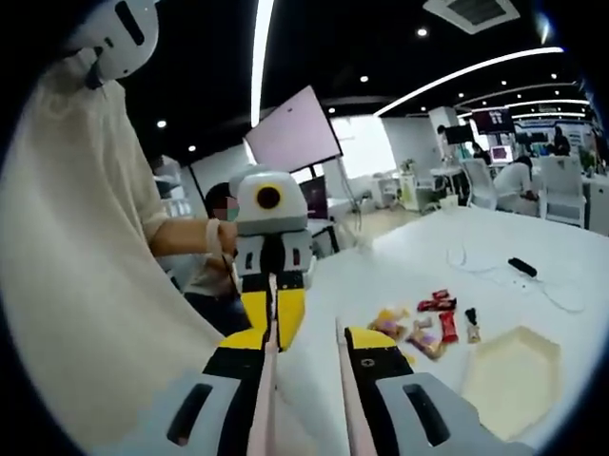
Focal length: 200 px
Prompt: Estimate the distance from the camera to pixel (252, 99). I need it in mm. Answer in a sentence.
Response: The depth of pixel (252, 99) is 2357 mm.

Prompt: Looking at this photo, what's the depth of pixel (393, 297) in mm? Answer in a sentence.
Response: In this image, the depth of pixel (393, 297) is roughly 480 mm.

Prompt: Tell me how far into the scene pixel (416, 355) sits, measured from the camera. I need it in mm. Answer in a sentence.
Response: From where the picture was taken, pixel (416, 355) is about 286 mm away.

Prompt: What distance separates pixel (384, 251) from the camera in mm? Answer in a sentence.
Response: The camera is separated from pixel (384, 251) by 767 mm.

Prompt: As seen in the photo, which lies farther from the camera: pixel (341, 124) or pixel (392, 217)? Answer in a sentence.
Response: Checking pixel (341, 124) against pixel (392, 217), the farther from the camera turns out to be pixel (341, 124).

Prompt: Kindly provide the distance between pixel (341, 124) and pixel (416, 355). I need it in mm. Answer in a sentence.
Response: The straight-line distance between pixel (341, 124) and pixel (416, 355) is 5607 mm.

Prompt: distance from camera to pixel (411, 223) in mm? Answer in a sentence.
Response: The scene depth at pixel (411, 223) is 971 mm.

